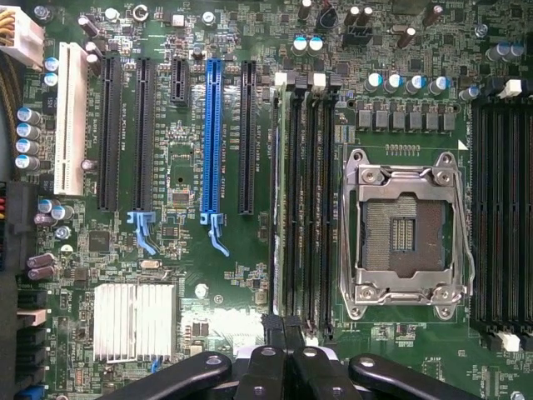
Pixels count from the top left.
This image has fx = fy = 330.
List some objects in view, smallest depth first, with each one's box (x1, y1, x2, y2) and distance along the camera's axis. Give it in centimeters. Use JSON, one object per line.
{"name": "white PCI slot", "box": [54, 42, 87, 196], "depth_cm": 18.4}
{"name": "cylindrical capacitor", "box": [15, 154, 40, 171], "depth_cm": 18.8}
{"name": "cylindrical capacitor", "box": [16, 138, 39, 155], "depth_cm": 18.8}
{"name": "blue PCIe slot", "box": [200, 58, 229, 257], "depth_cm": 18.8}
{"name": "cylindrical capacitor", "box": [78, 15, 99, 38], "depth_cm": 18.8}
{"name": "cylindrical capacitor", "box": [17, 107, 41, 125], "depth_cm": 18.8}
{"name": "cylindrical capacitor", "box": [51, 205, 74, 220], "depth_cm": 18.9}
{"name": "cylindrical capacitor", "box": [27, 266, 54, 281], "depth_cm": 18.9}
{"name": "cylindrical capacitor", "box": [27, 252, 55, 268], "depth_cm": 19.1}
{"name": "black PCIe slot", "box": [132, 58, 156, 210], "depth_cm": 19.2}
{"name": "black PCIe slot", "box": [97, 56, 122, 212], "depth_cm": 19.2}
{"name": "cylindrical capacitor", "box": [291, 37, 307, 56], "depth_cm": 19.5}
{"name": "black PCIe slot", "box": [237, 61, 257, 215], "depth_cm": 19.6}
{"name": "cylindrical capacitor", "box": [422, 5, 444, 27], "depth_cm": 19.6}
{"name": "cylindrical capacitor", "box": [397, 27, 416, 48], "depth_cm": 19.6}
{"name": "cylindrical capacitor", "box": [364, 72, 382, 92], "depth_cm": 19.7}
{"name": "cylindrical capacitor", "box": [429, 77, 449, 96], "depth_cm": 19.8}
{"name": "cylindrical capacitor", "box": [486, 42, 511, 62], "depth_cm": 19.9}
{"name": "cylindrical capacitor", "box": [502, 43, 525, 62], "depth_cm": 20.1}

